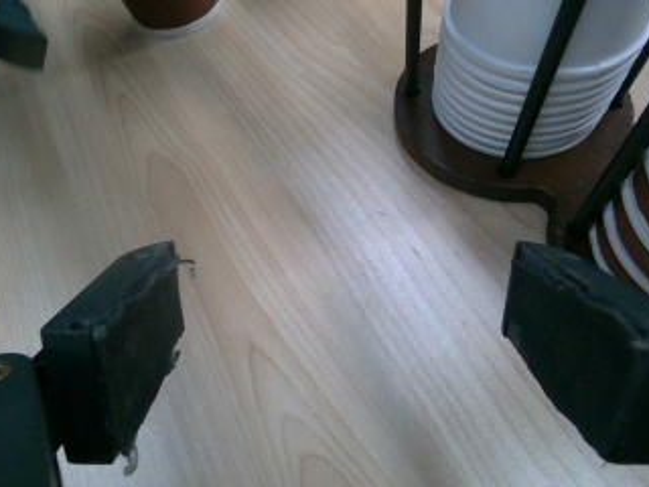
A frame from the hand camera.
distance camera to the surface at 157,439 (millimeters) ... 165
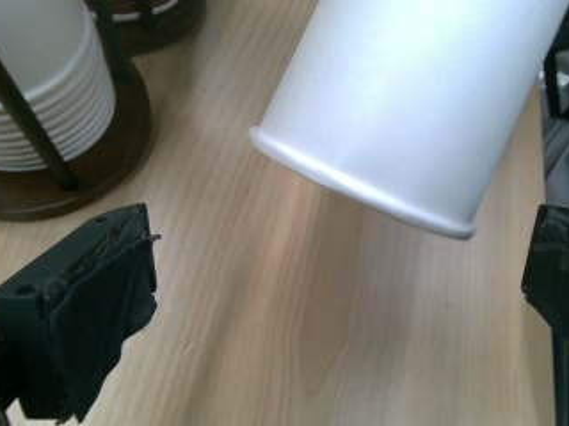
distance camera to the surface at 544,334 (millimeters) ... 203
